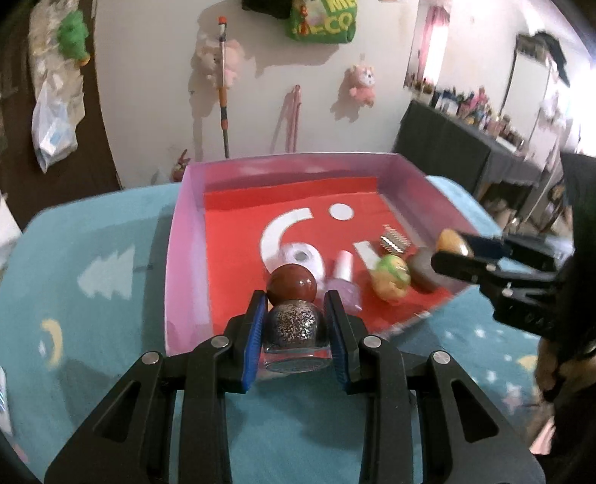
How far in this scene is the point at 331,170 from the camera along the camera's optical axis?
1.025ft

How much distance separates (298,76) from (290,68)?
0.217 ft

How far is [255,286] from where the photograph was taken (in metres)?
0.22

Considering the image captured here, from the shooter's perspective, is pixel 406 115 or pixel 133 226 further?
pixel 406 115

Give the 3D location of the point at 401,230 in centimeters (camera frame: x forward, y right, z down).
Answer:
(29.5, 14.1, -1.5)

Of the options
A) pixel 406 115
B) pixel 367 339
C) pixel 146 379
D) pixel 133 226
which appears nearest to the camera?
pixel 146 379

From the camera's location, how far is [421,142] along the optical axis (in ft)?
3.92

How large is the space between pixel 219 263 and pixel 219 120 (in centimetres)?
108.3

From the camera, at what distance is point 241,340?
0.08 meters

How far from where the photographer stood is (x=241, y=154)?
121.8cm

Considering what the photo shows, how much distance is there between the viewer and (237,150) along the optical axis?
1.19 metres

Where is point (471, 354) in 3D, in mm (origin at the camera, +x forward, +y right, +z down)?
(178, 189, 123)

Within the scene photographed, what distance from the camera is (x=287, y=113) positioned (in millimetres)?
1109

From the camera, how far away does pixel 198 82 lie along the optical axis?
33.78 inches

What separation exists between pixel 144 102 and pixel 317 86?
90.9 centimetres

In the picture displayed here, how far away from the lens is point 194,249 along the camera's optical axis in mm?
229

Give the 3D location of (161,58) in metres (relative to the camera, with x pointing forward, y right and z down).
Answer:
(0.691, -0.640, -0.861)

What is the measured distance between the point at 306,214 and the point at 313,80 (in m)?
1.07

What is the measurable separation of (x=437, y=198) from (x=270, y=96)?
106.5 cm

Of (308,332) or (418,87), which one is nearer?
(308,332)

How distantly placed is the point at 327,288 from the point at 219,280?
0.10 meters

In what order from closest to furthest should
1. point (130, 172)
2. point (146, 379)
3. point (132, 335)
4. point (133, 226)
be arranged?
1. point (146, 379)
2. point (132, 335)
3. point (133, 226)
4. point (130, 172)
